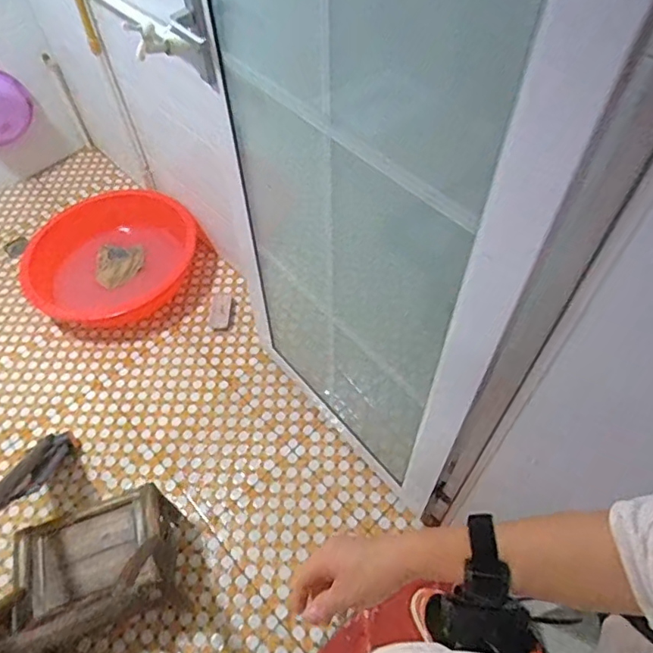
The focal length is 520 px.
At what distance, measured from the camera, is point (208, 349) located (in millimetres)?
1693

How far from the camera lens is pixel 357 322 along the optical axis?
1.61m

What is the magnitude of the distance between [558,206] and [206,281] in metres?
1.43

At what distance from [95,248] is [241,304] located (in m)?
0.59

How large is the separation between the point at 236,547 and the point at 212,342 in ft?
2.07

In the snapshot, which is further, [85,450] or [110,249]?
[110,249]

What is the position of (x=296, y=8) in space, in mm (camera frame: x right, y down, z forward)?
(-39, -408, 648)

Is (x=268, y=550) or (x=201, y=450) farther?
(x=201, y=450)

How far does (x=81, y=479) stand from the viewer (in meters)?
1.46

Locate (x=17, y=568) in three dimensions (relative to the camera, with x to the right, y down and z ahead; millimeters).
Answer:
(-691, 540, 1171)

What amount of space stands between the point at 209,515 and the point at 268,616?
289mm

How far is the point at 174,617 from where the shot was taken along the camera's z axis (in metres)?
1.27

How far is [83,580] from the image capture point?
45.52 inches

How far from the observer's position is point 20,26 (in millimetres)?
1855

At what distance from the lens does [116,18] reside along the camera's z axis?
1.37 meters

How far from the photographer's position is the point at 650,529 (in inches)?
15.72

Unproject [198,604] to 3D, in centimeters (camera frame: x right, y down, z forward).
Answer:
(-31.4, 67.4, 129.3)

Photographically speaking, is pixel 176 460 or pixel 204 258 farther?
pixel 204 258

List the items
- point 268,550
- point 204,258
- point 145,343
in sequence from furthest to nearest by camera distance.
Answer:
point 204,258 → point 145,343 → point 268,550

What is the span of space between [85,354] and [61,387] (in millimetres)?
125

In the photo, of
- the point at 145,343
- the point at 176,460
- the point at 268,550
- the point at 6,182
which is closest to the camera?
the point at 268,550

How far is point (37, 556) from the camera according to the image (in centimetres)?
118.0

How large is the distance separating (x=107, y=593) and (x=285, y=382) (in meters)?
0.72
